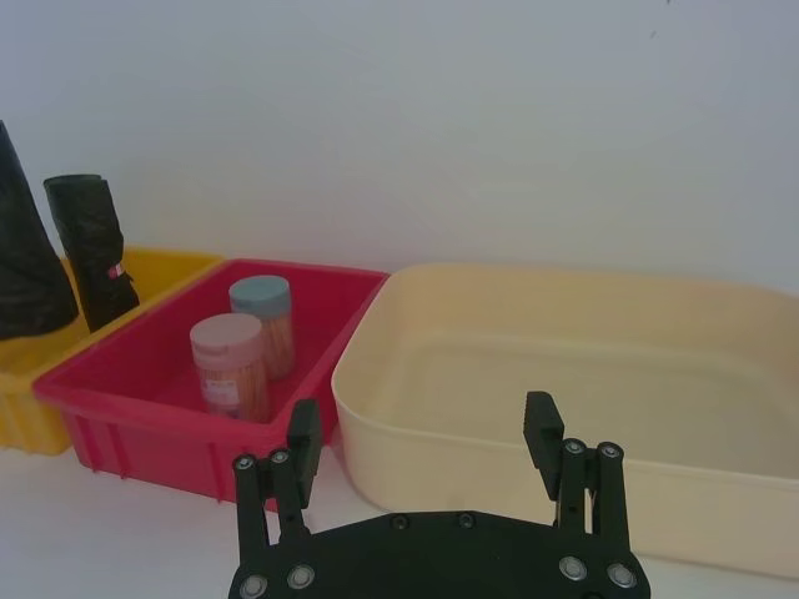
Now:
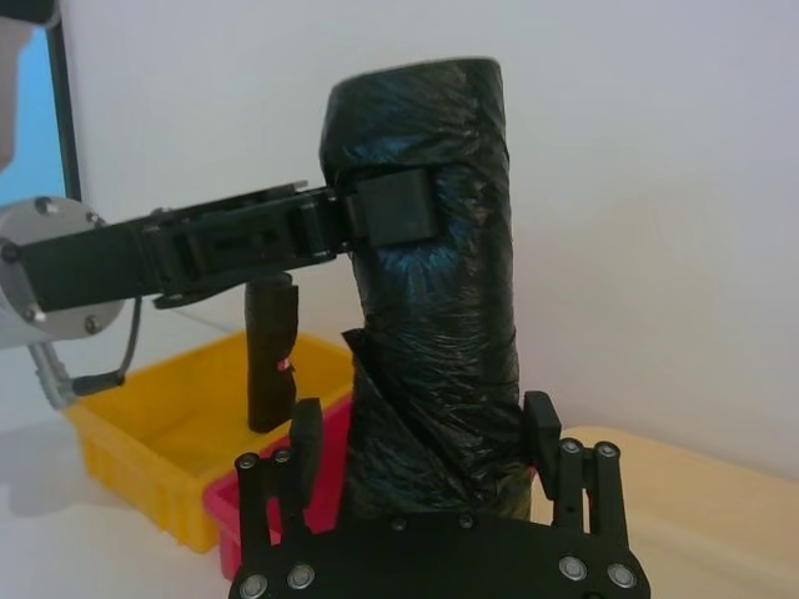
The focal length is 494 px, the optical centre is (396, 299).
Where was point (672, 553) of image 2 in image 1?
[501, 346]
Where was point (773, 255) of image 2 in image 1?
[537, 61]
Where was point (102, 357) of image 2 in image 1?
out of view
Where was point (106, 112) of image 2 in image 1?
out of view
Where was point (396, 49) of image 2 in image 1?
out of view
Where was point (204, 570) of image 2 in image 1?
[62, 467]
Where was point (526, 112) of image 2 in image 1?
out of view
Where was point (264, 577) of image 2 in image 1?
on the gripper
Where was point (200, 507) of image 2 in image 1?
[38, 404]
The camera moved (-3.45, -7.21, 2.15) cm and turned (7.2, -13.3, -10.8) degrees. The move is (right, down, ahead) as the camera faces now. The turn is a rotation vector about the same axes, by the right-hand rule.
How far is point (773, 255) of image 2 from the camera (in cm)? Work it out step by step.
Match in image 1: (537, 61)
Lens distortion: small
Without the rotation = (537, 61) rotated by (-7.2, 13.3, 10.8) degrees = (702, 155)
Shift in y = 155 - 255 = -100 px
Pixels from centre = 155 - 299 = -144 px
Depth = (focal length * move down - pixels from centre * move ahead) / shift = (494 * (-7.21) - (-144) * 2.15) / (-100) = (-3561.74 - (-309.6)) / (-100) = -3252.14 / (-100) = 32.5 cm
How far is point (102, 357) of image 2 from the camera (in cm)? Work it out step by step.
Match in image 1: out of view, so can't triangulate
Depth ≈ 64.9 cm
